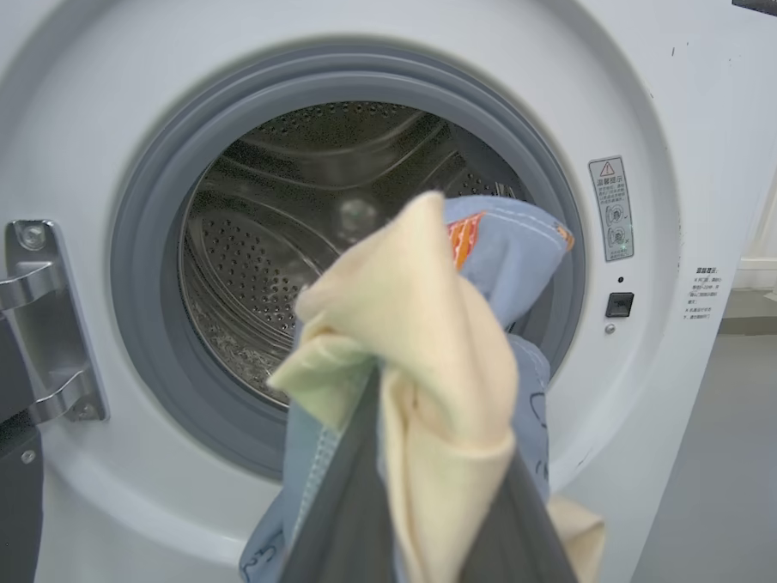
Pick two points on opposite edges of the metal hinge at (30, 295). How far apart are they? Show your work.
True size: about 11.6 cm
Opposite edges: (11, 222), (63, 416)
Apparent size = sqrt((63 - 11)^2 + (416 - 222)^2) = 201 px
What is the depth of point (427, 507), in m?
0.061
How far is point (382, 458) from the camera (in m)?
0.065
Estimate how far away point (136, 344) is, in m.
0.263
